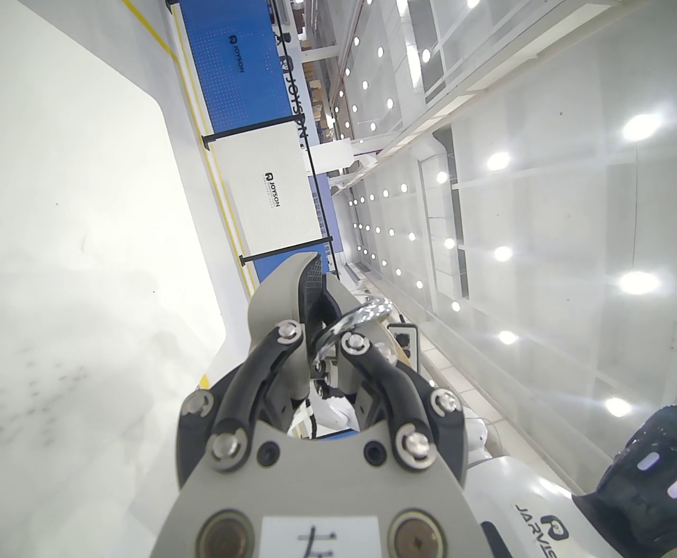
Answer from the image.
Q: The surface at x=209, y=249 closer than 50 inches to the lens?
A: No
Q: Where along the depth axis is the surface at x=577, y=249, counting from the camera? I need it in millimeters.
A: 6196
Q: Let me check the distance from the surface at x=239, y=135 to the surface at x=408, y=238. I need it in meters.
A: 10.173
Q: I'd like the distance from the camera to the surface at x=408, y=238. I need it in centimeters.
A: 1186.7
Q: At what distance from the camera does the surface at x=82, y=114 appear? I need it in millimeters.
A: 314
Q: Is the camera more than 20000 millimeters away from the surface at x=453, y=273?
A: No
